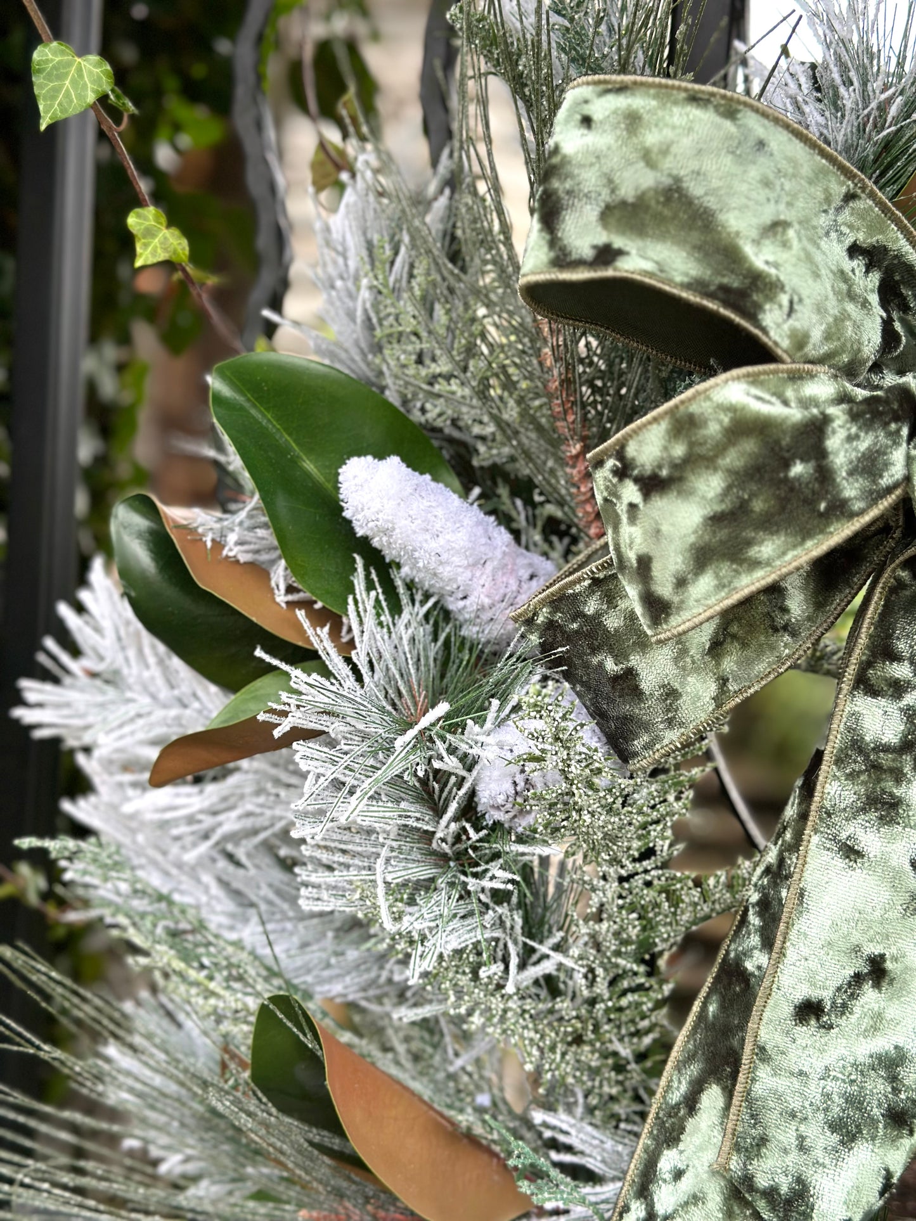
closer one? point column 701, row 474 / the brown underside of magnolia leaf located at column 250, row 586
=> point column 701, row 474
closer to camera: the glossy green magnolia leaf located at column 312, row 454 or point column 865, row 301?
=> point column 865, row 301
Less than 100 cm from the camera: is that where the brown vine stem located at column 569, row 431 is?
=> yes
